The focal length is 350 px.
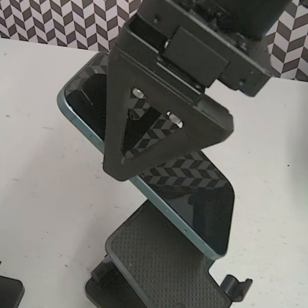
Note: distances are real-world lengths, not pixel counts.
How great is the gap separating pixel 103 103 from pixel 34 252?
0.224m

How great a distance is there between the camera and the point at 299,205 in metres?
0.425

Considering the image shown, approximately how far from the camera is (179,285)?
0.864 feet

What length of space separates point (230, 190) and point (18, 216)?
0.835ft

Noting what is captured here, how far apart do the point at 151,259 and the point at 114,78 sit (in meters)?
0.142

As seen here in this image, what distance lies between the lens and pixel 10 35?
781 mm

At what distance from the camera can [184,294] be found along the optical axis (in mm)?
263

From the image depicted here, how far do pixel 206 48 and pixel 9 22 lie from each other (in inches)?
29.11

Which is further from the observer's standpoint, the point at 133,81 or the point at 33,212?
the point at 33,212

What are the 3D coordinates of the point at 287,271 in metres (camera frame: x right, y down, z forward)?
(0.129, 0.106, 0.370)

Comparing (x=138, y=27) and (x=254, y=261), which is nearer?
(x=138, y=27)

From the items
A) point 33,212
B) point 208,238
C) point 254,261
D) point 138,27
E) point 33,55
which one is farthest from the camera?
point 33,55

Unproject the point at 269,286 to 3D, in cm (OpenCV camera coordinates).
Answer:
(10.8, 11.7, 35.8)

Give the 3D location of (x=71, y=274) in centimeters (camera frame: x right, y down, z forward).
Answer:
(-8.5, 11.3, 35.9)

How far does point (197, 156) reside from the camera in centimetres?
26.6

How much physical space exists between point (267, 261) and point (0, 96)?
0.456 metres

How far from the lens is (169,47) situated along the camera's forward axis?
0.156m

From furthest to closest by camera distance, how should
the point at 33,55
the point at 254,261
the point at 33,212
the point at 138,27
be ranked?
the point at 33,55
the point at 33,212
the point at 254,261
the point at 138,27

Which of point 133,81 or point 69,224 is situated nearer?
point 133,81

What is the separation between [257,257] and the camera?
1.241 ft

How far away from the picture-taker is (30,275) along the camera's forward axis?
35.7 centimetres

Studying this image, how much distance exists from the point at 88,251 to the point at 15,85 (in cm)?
34.1

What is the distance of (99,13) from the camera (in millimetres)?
694
